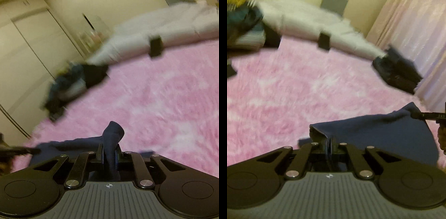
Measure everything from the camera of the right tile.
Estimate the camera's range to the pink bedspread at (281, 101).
25.9cm
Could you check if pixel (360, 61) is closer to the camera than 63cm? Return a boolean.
False
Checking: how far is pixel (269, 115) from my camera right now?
21.7cm
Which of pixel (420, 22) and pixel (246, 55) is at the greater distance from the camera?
Pixel (420, 22)
